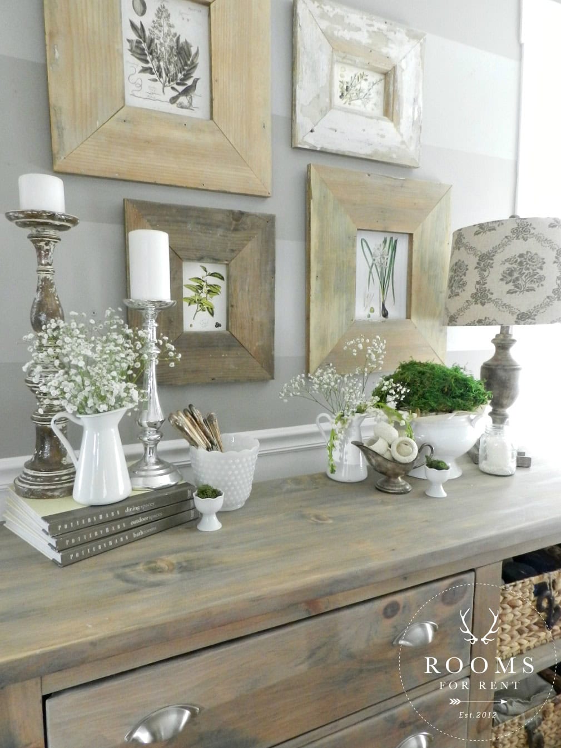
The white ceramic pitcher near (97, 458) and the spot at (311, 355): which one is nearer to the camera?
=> white ceramic pitcher near (97, 458)
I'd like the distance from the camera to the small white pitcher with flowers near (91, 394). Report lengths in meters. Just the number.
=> 1.060
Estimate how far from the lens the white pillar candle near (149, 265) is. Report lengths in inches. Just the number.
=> 46.2
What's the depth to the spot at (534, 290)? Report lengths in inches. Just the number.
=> 56.7
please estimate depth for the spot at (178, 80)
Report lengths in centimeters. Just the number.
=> 132.9
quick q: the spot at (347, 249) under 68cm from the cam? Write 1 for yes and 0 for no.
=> 0
